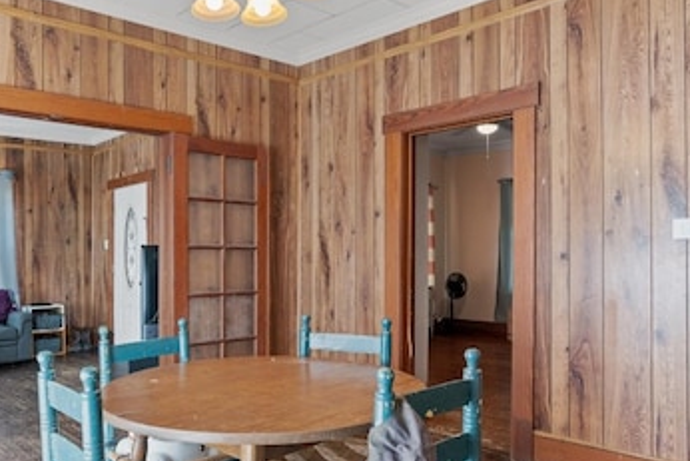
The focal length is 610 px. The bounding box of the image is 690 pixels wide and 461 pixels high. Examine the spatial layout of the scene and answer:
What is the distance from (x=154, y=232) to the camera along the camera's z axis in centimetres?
615

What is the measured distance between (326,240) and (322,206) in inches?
10.6

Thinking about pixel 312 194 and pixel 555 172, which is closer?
pixel 555 172

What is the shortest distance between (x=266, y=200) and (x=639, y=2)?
263 centimetres

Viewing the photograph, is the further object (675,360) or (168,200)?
(168,200)

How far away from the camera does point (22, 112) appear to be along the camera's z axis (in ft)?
11.5

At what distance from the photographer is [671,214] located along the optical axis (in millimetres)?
3104

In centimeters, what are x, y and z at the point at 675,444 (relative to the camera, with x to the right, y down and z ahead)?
(159, 104, 304)

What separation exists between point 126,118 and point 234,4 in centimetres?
183

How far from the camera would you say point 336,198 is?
4.69 meters

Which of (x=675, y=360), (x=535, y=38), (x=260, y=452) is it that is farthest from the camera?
(x=535, y=38)

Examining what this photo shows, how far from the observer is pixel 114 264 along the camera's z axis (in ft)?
24.2

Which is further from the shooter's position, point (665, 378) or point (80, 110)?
point (80, 110)

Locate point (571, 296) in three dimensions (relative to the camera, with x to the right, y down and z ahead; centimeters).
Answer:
(123, 37, 343)

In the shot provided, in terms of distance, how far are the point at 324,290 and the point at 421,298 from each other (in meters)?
0.76

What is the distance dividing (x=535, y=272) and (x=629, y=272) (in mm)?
501

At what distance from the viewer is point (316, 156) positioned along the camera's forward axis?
15.9 feet

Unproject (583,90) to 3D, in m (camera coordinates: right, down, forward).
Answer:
(1.27, -0.74, 3.42)

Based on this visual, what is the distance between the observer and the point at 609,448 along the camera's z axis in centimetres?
323

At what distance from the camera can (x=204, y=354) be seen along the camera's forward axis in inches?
169

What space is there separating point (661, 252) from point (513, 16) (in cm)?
157

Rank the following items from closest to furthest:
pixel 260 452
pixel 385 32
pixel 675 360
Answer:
pixel 260 452 < pixel 675 360 < pixel 385 32

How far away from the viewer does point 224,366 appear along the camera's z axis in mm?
2399
